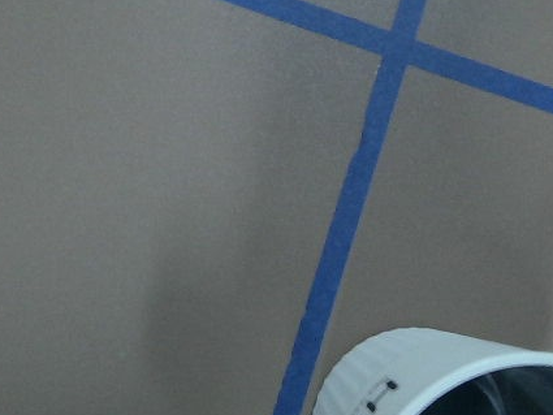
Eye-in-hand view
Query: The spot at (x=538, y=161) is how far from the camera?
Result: 23.4 cm
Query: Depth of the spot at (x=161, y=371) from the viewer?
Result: 21.9 cm
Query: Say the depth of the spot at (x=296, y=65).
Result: 23.3 cm
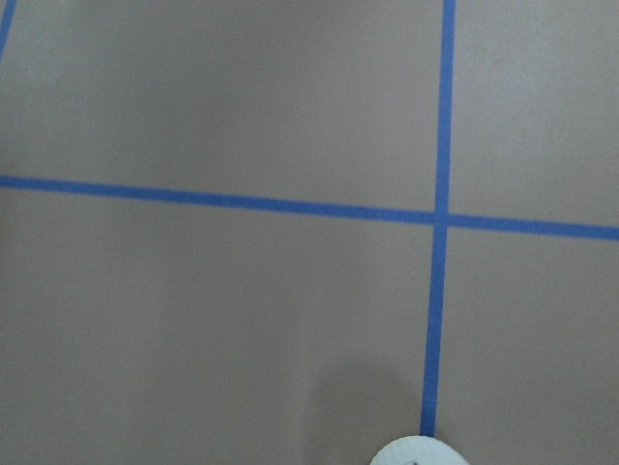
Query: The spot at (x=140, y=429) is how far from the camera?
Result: 32.3 cm
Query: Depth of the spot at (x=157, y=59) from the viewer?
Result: 38.3 cm
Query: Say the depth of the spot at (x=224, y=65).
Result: 37.6 cm
